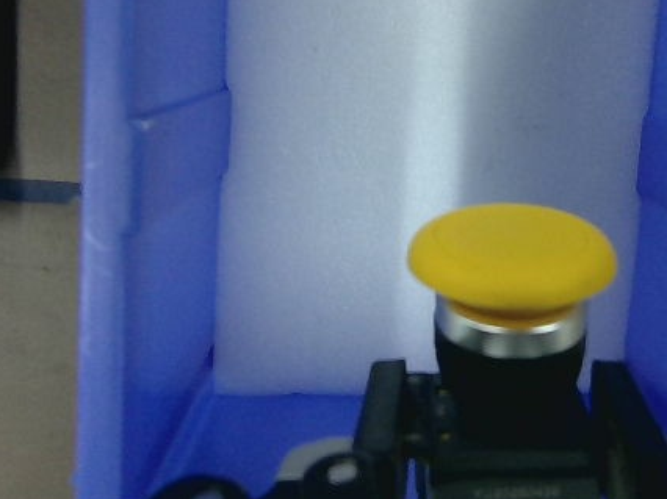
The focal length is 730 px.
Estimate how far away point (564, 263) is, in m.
0.138
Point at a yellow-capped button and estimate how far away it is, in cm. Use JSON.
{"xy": [512, 265], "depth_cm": 13.6}
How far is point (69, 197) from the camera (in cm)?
31.8
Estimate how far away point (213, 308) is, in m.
0.293
